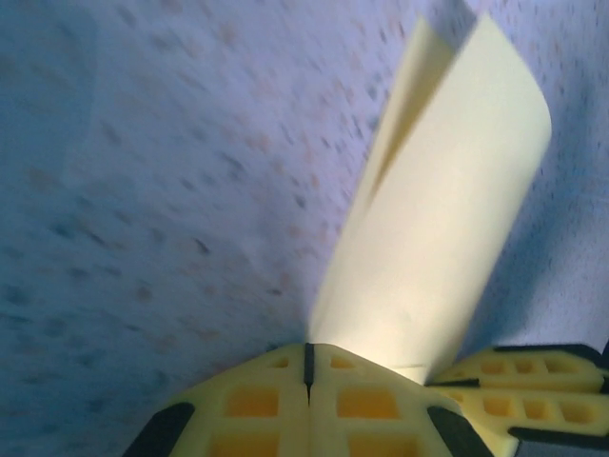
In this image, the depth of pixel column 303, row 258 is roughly 84 mm.
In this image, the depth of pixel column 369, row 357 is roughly 116 mm.
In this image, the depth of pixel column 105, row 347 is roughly 61 mm.
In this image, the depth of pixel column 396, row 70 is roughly 85 mm.
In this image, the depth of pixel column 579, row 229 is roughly 228 mm.
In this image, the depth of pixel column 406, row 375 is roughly 136 mm.
